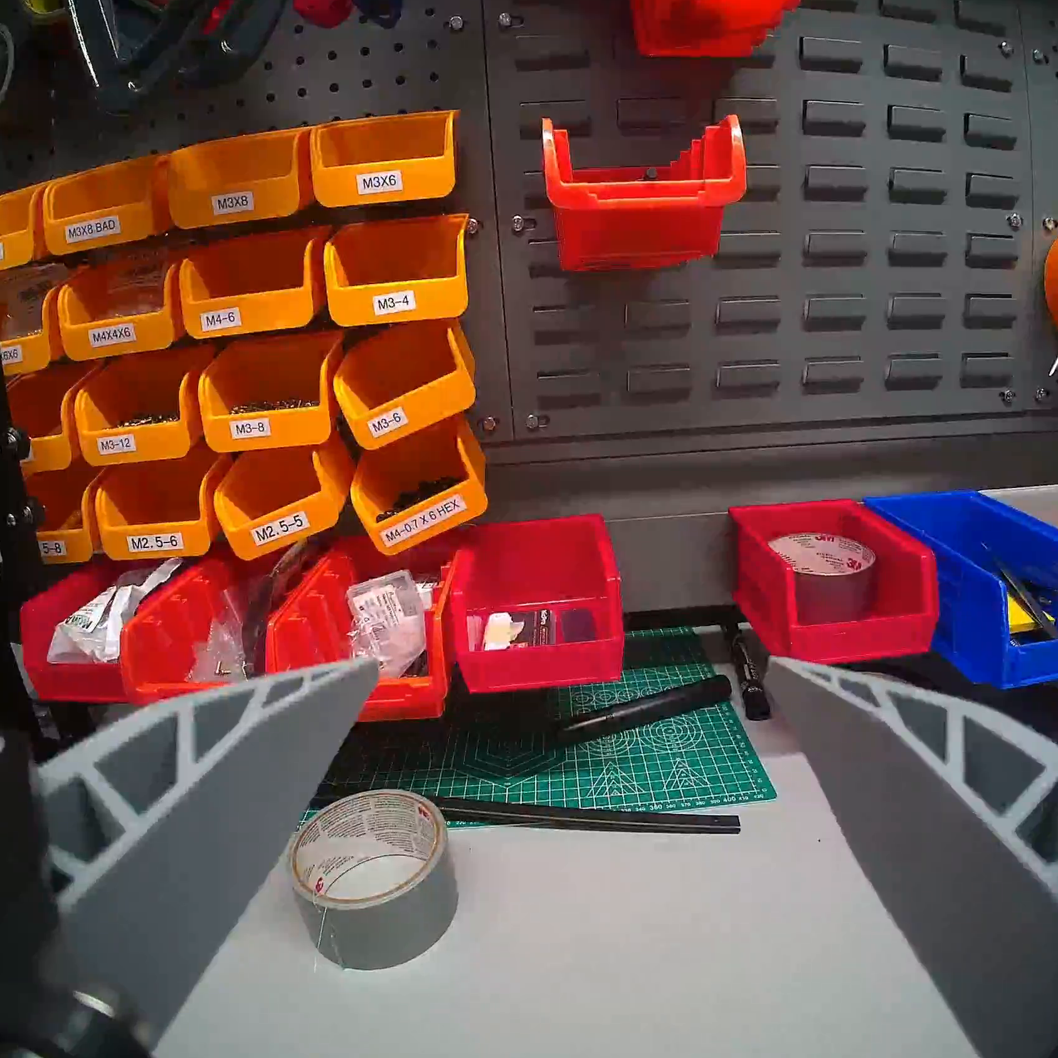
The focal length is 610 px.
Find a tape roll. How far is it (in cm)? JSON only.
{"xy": [372, 862], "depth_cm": 34.8}
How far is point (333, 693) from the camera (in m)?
0.100
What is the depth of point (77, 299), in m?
0.395
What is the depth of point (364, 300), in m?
0.387
